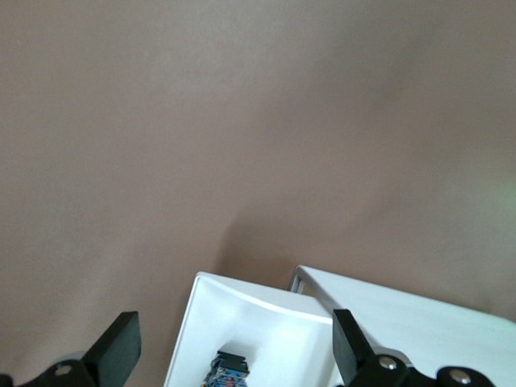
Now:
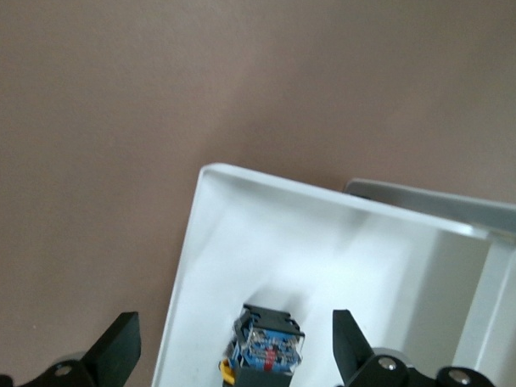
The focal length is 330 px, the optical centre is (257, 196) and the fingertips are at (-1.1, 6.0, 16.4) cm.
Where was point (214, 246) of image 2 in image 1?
[203, 317]
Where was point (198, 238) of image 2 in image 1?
[193, 312]
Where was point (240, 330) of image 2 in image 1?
[213, 367]
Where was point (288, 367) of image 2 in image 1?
out of view
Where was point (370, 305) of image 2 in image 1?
[295, 356]
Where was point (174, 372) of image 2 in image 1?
out of view
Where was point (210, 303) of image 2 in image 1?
[198, 349]
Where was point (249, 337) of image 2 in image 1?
[218, 372]
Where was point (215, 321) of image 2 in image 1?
[200, 360]
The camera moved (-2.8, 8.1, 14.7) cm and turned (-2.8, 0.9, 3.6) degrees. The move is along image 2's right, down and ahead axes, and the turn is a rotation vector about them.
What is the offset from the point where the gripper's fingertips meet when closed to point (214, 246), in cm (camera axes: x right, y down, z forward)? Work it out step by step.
In image 1: (203, 317)
Lens distortion: small
Corrected for the turn = (203, 317) rotated by (2.8, -0.9, -3.6) degrees = (206, 303)
Disparity in y = 303 - 246 = 57 px
Pixels from centre = 303 - 196 = 107 px
Depth = (focal length · move down - pixels from centre · move ahead) / disparity = (330 · 8.1 - 107 · 14.7) / 57 = (2673 - 1572.9) / 57 = 1100.1 / 57 = 19.3 cm
Right of the camera = (x - centre x) · depth / focal length = (214 - 257) · 19.3 / 330 = -2.5 cm
Down from the camera = (y - centre y) · depth / focal length = (246 - 196) · 19.3 / 330 = 2.9 cm
From the fingertips = (right, down, depth) - fingertips = (-2.5, 2.9, 19.3) - (-1.1, 6.0, 16.4) = (-1.4, -3.1, 2.9) cm
Between the fingers? no
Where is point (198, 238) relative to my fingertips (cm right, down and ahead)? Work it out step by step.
In image 1: (193, 312)
Lens distortion: small
Corrected for the turn = (193, 312) rotated by (2.8, -0.9, -3.6) degrees = (196, 298)
Disparity in y = 298 - 238 = 60 px
Pixels from centre = 298 - 196 = 102 px
Depth = (focal length · move down - pixels from centre · move ahead) / disparity = (330 · 8.1 - 102 · 14.7) / 60 = (2673 - 1499.4) / 60 = 1173.6 / 60 = 19.6 cm
Right of the camera = (x - centre x) · depth / focal length = (198 - 257) · 19.6 / 330 = -3.5 cm
Down from the camera = (y - centre y) · depth / focal length = (238 - 196) · 19.6 / 330 = 2.5 cm
From the fingertips = (right, down, depth) - fingertips = (-3.5, 2.5, 19.6) - (-1.1, 6.0, 16.4) = (-2.4, -3.5, 3.2) cm
Between the fingers? no
